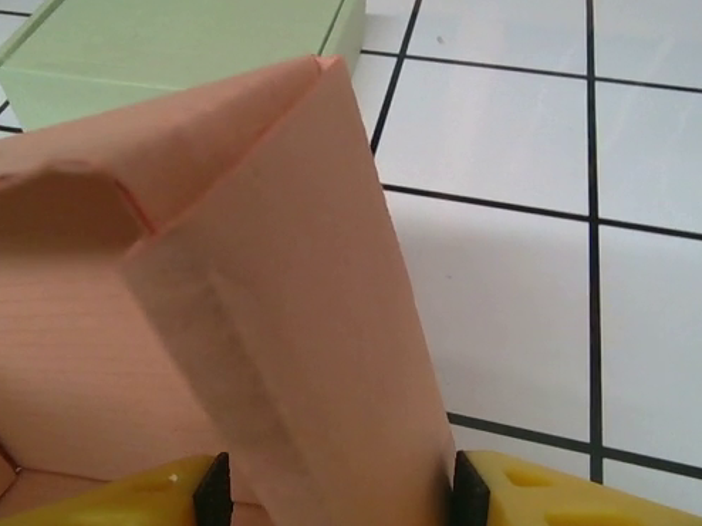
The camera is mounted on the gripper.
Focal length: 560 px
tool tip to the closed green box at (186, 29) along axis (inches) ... 8.5
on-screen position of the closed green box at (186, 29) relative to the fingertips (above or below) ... above
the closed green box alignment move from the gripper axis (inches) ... 2.7 left, 2.3 up
